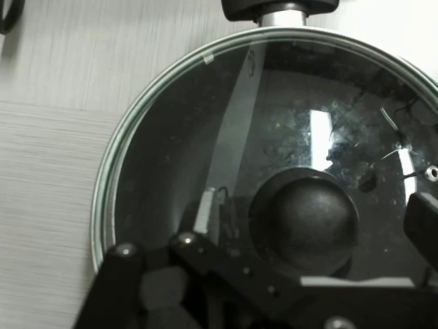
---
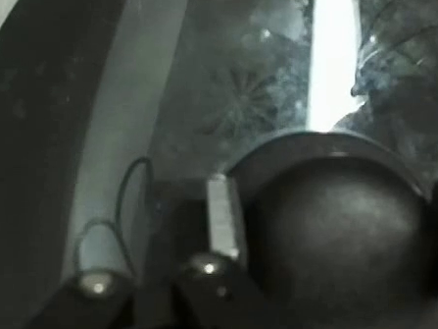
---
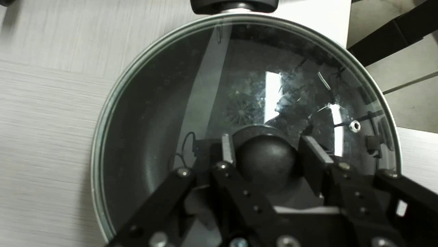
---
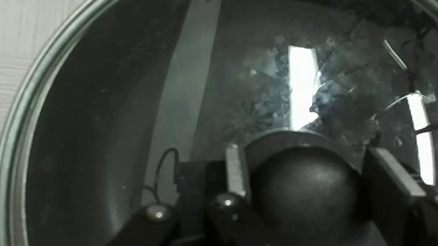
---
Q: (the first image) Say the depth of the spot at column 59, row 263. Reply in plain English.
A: Looks like 341 millimetres.
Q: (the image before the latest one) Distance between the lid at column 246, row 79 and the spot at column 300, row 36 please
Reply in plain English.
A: About 55 millimetres apart.
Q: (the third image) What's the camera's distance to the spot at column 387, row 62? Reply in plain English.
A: That's 1335 millimetres.
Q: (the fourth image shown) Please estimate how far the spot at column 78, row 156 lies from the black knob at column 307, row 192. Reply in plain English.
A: Close to 107 millimetres.
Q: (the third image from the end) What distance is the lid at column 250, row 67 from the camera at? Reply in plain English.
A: Depth: 213 millimetres.
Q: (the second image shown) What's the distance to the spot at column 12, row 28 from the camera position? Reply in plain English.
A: I'd say 213 millimetres.
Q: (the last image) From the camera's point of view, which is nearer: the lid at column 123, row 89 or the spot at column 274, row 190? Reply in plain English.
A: Pretty sure it's the spot at column 274, row 190.
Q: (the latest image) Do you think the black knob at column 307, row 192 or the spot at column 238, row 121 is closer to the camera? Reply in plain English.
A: the black knob at column 307, row 192
